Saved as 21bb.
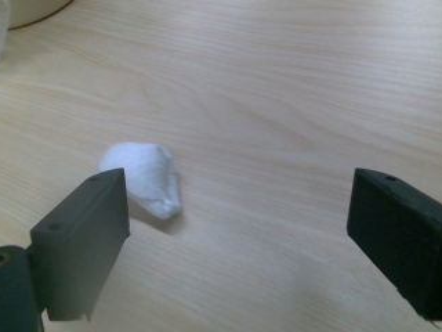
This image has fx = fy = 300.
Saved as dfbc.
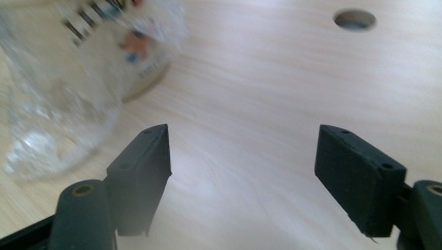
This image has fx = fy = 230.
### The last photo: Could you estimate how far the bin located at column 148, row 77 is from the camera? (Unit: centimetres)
26.2

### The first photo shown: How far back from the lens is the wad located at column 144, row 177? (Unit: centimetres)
13.9

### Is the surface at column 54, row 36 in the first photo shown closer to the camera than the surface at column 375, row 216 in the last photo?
No.

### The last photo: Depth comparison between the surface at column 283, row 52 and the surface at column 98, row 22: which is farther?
surface at column 283, row 52

